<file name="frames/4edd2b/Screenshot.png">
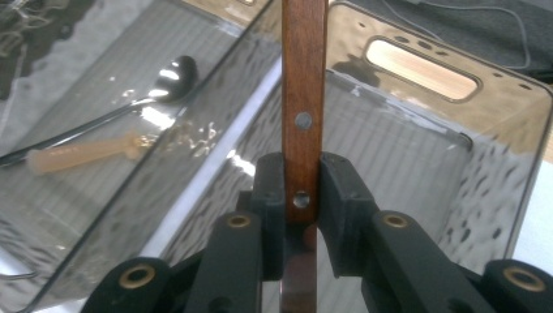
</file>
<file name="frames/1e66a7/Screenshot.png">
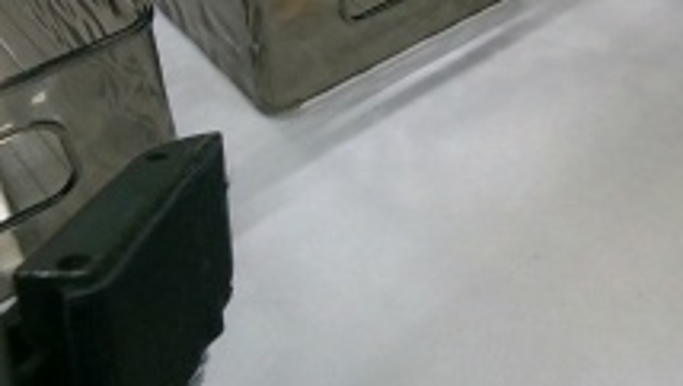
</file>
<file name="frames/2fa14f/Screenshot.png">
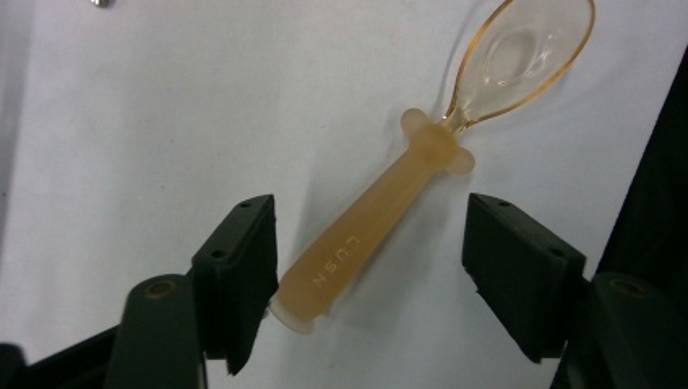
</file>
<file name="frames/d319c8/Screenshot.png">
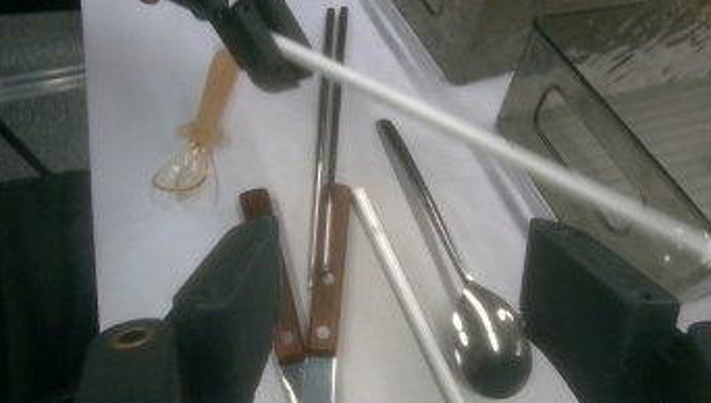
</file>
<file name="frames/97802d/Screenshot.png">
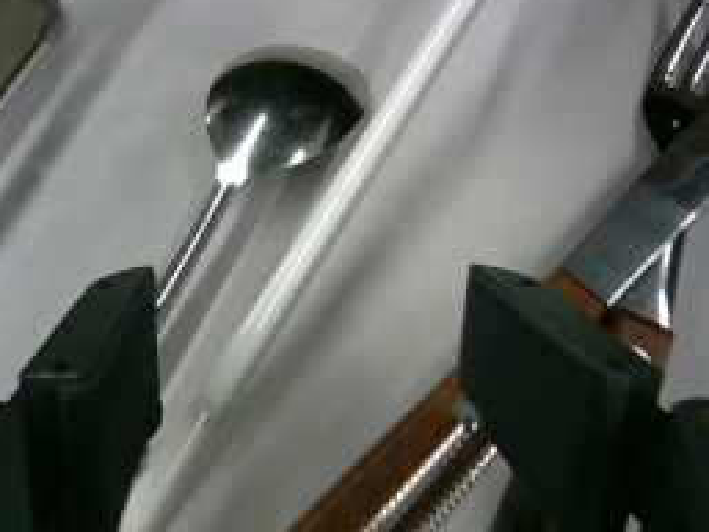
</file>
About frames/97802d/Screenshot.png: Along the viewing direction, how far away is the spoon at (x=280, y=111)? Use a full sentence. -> Along the camera's viewing axis, the spoon at (x=280, y=111) is 144 mm out.
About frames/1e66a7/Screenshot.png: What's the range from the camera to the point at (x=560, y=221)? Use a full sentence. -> The point at (x=560, y=221) lies at roughly 238 mm from the camera.
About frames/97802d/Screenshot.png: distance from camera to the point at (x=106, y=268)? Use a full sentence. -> The z-distance from the camera to the point at (x=106, y=268) is 137 mm.
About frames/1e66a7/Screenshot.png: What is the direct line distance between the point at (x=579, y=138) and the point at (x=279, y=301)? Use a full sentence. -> The distance from the point at (x=579, y=138) to the point at (x=279, y=301) is 130 mm.
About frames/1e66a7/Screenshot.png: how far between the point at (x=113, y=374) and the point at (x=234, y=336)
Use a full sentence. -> Going straight from the point at (x=113, y=374) to the point at (x=234, y=336) covers 148 mm.
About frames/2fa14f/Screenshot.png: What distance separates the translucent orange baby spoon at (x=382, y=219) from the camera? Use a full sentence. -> The camera is separated from the translucent orange baby spoon at (x=382, y=219) by 115 mm.
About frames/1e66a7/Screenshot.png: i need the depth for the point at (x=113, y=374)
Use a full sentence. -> From the lens, the point at (x=113, y=374) is about 70 mm away.
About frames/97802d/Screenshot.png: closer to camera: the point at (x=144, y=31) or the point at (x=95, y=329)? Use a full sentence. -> Of the point at (x=144, y=31) and the point at (x=95, y=329), the camera is closer to the point at (x=95, y=329).
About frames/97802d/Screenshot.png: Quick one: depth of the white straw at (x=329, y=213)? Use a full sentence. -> Looking through the camera, the white straw at (x=329, y=213) is about 146 mm away.
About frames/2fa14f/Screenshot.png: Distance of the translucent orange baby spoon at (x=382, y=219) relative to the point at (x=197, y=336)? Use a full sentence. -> The direct distance between the point at (x=197, y=336) and the translucent orange baby spoon at (x=382, y=219) works out to 73 mm.
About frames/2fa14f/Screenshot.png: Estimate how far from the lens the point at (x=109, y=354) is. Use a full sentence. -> The point at (x=109, y=354) has a depth from the camera of 60 mm.
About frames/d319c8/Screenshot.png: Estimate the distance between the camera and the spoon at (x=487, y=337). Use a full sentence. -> The camera sees the spoon at (x=487, y=337) at a depth of 207 mm.
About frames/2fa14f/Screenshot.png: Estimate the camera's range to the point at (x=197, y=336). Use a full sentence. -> The camera's distance to the point at (x=197, y=336) comes out to 53 mm.
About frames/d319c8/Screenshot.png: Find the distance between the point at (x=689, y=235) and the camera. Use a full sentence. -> The camera is separated from the point at (x=689, y=235) by 180 mm.
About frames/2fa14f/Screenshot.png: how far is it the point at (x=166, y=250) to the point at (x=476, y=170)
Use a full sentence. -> distance from the point at (x=166, y=250) to the point at (x=476, y=170) is roughly 115 mm
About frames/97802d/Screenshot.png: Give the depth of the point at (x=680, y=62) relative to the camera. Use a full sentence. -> Measured from the camera, the point at (x=680, y=62) is 164 mm away.
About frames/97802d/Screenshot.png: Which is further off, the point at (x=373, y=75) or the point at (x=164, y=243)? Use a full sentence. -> As for the point at (x=373, y=75) and the point at (x=164, y=243), the farther away is the point at (x=373, y=75).
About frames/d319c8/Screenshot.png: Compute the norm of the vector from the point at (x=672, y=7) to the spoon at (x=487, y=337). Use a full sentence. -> The Euclidean distance from the point at (x=672, y=7) to the spoon at (x=487, y=337) measures 230 mm.
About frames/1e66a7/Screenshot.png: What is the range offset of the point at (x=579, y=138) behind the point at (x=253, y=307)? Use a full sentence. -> The point at (x=579, y=138) is more remote from the camera than the point at (x=253, y=307) by 41 mm.
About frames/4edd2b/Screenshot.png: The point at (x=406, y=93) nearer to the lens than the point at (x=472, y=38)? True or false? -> true
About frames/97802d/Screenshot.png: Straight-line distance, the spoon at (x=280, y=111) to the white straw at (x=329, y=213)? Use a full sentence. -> From the spoon at (x=280, y=111) to the white straw at (x=329, y=213) it is 27 mm.
